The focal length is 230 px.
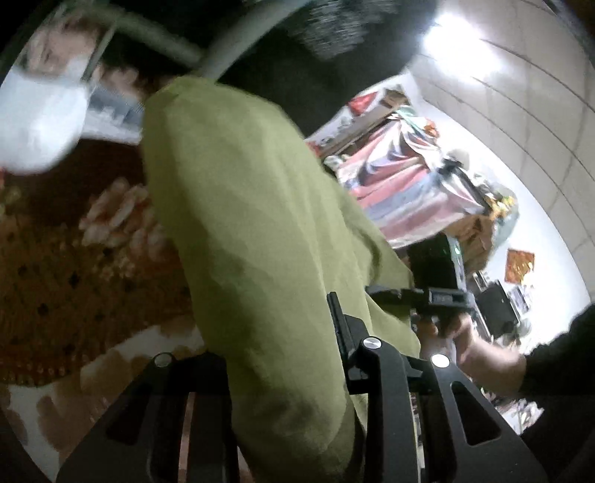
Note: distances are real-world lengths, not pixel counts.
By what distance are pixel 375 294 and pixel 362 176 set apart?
2289 millimetres

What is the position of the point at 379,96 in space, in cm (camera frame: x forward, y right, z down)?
(282.1, 118.5, -226.9)

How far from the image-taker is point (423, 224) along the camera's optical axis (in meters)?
1.743

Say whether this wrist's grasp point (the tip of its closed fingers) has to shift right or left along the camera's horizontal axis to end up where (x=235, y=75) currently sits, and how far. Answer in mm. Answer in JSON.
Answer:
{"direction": "left", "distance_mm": 131}

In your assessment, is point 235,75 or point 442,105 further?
point 442,105

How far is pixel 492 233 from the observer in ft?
4.103

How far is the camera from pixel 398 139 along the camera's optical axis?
212.8 cm

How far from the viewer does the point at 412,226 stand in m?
1.798

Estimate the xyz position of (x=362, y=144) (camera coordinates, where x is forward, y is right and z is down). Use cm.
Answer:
(247.5, 71.9, -119.6)

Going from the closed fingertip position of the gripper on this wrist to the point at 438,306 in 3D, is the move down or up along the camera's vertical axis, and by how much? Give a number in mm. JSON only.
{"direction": "down", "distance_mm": 32}

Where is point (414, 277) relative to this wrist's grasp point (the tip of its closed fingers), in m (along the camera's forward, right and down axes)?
(0.173, 0.164, 0.013)

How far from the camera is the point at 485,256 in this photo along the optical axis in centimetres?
135.7

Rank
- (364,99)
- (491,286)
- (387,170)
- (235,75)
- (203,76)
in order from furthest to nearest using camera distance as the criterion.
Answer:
(364,99) > (387,170) > (491,286) > (235,75) > (203,76)

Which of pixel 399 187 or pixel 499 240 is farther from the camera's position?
pixel 399 187

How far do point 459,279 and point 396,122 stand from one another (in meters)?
2.579

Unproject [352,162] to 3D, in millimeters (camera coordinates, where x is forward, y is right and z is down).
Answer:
(2442, 577, -936)

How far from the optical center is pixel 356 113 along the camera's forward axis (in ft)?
10.046

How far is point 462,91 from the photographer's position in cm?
170.7

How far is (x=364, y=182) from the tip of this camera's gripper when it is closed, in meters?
2.335

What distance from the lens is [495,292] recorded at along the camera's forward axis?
4.809 feet

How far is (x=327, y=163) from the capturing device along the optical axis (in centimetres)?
267.2

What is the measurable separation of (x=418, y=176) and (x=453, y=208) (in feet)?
1.592

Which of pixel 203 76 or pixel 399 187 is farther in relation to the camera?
pixel 399 187

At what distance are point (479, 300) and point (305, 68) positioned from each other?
2.165 m

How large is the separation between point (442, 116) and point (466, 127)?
1.410 ft

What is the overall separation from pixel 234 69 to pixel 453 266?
505 millimetres

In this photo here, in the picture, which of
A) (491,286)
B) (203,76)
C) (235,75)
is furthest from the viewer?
(491,286)
